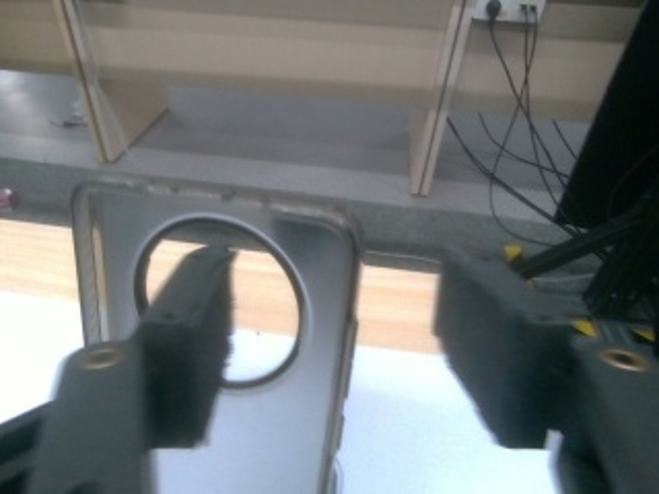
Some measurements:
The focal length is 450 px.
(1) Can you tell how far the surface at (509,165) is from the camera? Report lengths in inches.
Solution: Its depth is about 73.4 in.
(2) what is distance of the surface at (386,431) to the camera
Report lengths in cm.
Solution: That's 23.6 cm.
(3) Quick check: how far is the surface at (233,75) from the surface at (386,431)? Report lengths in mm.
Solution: Roughly 1445 mm.
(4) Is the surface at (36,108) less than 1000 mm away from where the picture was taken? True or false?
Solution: false
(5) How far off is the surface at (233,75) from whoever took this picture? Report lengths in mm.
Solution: I'd estimate 1468 mm.
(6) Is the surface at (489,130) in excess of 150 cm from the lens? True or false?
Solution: true
